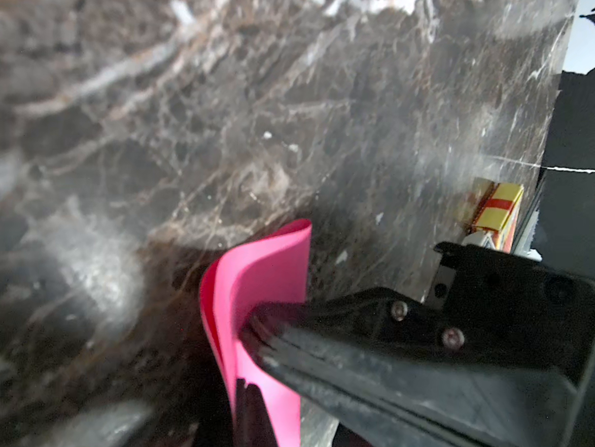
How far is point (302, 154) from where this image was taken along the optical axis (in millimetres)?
100

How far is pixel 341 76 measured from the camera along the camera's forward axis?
0.106 m

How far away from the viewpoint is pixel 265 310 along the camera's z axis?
0.092m

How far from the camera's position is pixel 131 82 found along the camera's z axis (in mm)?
55

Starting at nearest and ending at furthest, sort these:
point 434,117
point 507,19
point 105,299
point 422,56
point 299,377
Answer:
point 105,299
point 299,377
point 422,56
point 434,117
point 507,19

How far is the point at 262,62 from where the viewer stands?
0.079 meters

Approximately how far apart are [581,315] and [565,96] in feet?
1.983

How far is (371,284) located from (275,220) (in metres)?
0.084

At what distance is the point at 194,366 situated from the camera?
0.285 ft

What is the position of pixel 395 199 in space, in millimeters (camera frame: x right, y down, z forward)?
(43, -11, 165)

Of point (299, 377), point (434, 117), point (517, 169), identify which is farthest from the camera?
point (517, 169)

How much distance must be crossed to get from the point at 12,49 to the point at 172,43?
27mm

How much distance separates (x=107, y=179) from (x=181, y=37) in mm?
29

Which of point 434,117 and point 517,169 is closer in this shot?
point 434,117

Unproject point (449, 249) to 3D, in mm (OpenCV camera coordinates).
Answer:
(56, 9, 143)

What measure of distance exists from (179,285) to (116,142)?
0.034m

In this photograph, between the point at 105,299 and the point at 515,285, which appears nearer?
the point at 105,299

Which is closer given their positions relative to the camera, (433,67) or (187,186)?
(187,186)

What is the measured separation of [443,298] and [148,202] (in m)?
0.116

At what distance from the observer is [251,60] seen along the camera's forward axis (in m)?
0.076

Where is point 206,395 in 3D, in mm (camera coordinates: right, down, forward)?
(-26, 44, 94)

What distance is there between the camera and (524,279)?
0.120 meters

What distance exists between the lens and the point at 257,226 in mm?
93
